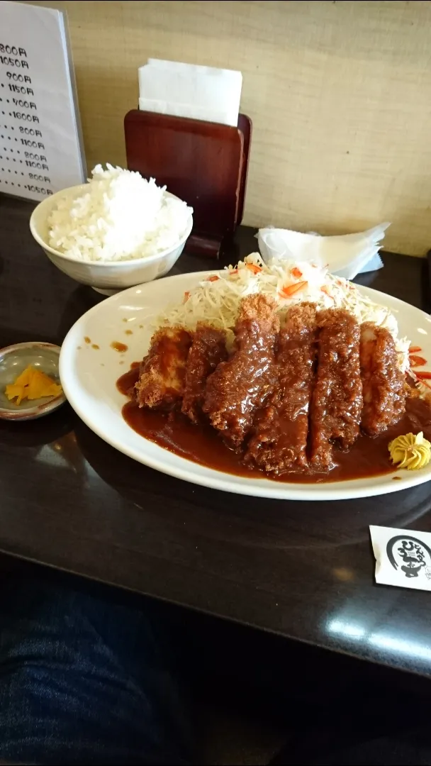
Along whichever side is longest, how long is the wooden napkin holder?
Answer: 13.4 cm
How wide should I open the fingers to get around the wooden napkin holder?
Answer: 9.3 cm
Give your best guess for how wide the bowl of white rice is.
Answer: 12.9 cm
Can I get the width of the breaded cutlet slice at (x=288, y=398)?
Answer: 2.7 cm
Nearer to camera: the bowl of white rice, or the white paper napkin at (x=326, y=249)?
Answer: the bowl of white rice
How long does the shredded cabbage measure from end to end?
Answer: 17.0 cm
